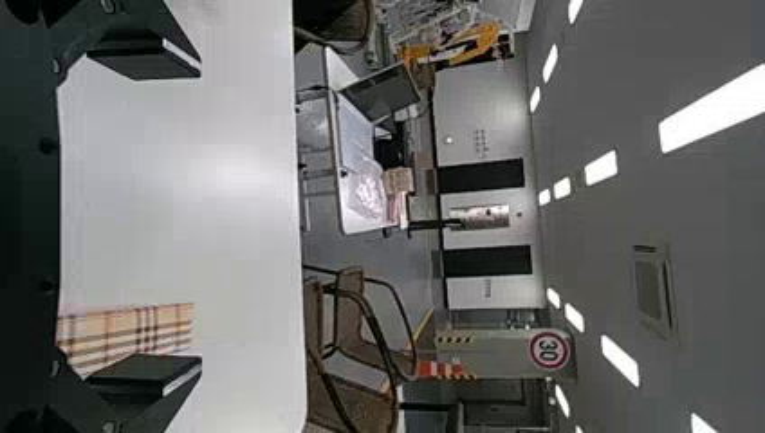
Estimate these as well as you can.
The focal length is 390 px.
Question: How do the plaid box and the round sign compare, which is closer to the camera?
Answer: the plaid box

